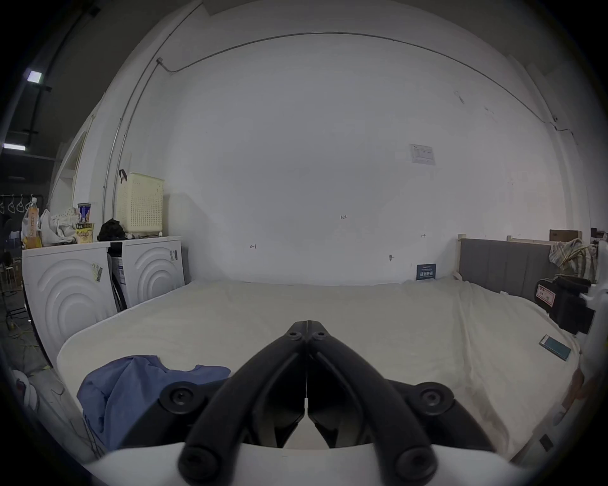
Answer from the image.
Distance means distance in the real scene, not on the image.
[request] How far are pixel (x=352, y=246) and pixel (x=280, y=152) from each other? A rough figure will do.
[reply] approx. 3 feet
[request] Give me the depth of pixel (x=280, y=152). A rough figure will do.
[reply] approx. 4 feet
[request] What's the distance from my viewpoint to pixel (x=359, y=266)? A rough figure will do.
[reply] approx. 4 feet
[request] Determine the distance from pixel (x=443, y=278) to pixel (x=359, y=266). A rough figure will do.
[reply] approx. 2 feet
